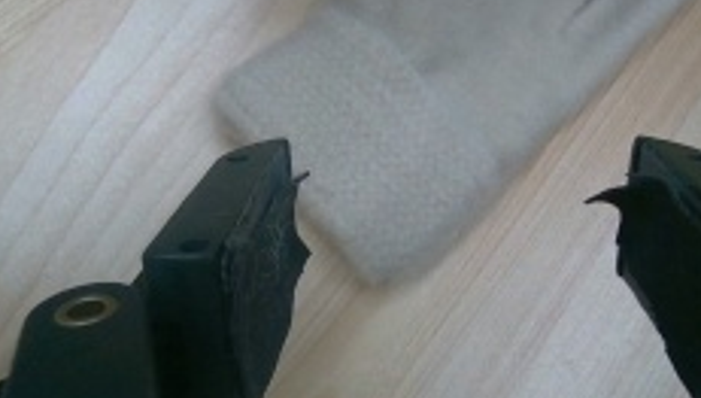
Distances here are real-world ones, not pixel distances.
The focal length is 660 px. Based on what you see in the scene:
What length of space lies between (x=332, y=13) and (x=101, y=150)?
0.256ft

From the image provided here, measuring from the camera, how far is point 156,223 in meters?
0.193

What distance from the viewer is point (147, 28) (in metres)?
0.209

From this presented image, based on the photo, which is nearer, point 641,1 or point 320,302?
point 320,302

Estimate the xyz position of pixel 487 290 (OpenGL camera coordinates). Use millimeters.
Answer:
(41, -27, -195)

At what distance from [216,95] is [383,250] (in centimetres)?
6.5

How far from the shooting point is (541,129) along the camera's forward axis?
0.207 meters

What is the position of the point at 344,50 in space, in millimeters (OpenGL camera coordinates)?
(-1, 42, -190)

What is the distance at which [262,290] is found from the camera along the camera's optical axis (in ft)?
0.289

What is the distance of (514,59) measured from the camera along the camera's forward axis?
0.686 ft

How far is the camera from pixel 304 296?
0.191m

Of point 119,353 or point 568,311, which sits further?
point 568,311

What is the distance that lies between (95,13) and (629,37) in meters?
0.174

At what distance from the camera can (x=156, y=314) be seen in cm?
7.7

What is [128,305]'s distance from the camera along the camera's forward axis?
7.5 cm

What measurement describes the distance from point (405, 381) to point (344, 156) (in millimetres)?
66

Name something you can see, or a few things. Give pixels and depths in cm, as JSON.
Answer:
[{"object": "cream glove", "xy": [441, 95], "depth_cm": 19.3}]

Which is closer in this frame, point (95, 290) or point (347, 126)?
point (95, 290)
